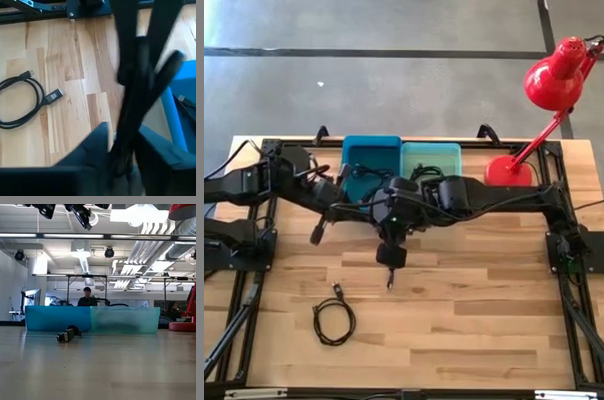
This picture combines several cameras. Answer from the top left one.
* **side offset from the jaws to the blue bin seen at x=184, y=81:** 17 centimeters to the right
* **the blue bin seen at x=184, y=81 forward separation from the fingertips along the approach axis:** 30 centimeters
